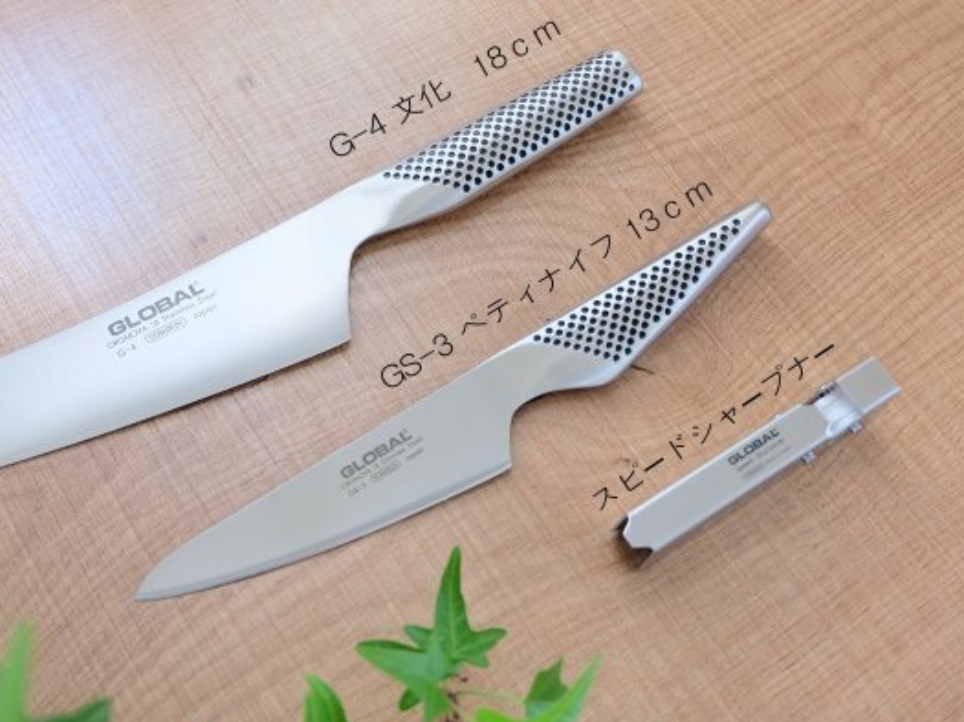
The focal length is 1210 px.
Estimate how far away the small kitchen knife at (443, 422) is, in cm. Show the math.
Edges: (140, 597), (770, 215)
Real size across the line of sight ≈ 24.0 cm
Size in pixels = sqrt((770 - 140)^2 + (597 - 215)^2) = 737 px
Depth = focal length * real size / size in pixels = 1210 * 24.0 / 737 = 39.4 cm
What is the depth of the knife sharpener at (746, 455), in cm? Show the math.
Edges: (624, 546), (890, 376)
Real size across the line of sight ≈ 10.0 cm
Size in pixels = sqrt((890 - 624)^2 + (546 - 376)^2) = 316 px
Depth = focal length * real size / size in pixels = 1210 * 10.0 / 316 = 38.3 cm
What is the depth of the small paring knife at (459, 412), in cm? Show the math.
Edges: (140, 599), (769, 218)
Real size across the line of sight ≈ 23.9 cm
Size in pixels = sqrt((769 - 140)^2 + (599 - 218)^2) = 735 px
Depth = focal length * real size / size in pixels = 1210 * 23.9 / 735 = 39.3 cm
